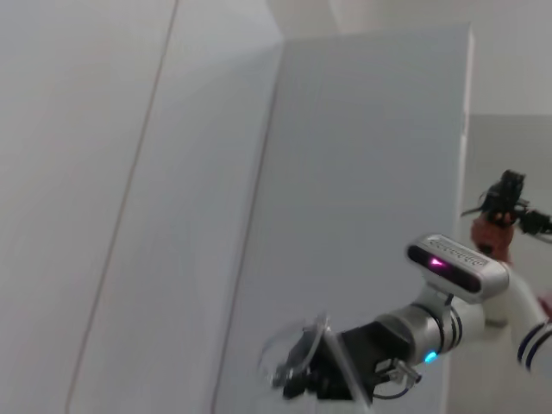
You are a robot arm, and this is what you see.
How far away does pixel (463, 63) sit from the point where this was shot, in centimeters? Close to 100.9 cm.
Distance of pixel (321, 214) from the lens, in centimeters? Roughly 100.5 cm from the viewpoint.
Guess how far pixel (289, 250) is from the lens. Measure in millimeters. That's 1003 mm.
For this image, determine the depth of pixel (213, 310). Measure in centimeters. It's about 93.6 cm away.
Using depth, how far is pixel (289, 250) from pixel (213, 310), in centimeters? Best guess: 18.3 cm.
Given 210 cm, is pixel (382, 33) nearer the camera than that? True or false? True.
